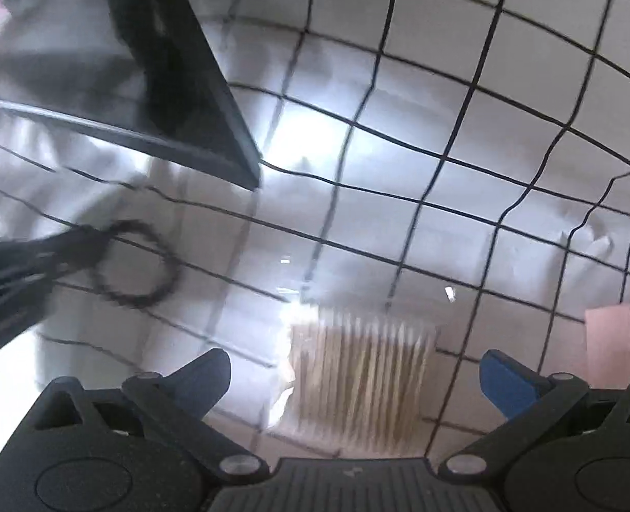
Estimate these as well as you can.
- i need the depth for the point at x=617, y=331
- 0.148m.
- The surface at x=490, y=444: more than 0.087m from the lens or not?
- No.
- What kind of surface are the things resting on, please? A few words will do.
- A pale, wrinkled, grid-patterned covering.
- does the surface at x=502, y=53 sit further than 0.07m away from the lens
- Yes.
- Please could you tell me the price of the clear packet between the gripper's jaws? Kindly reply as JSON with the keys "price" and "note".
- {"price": null, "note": "The price can't be determined from the photo."}
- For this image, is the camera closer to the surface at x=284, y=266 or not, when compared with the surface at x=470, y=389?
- No.
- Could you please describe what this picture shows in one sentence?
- A gripper's two dark jaws are open around a clear packet of thin, light-brown sticks on a pale, wrinkled surface with dark grid lines, with a dark flat-sided object, a blurry black ring-shaped item and a bit of something pink near the edges.
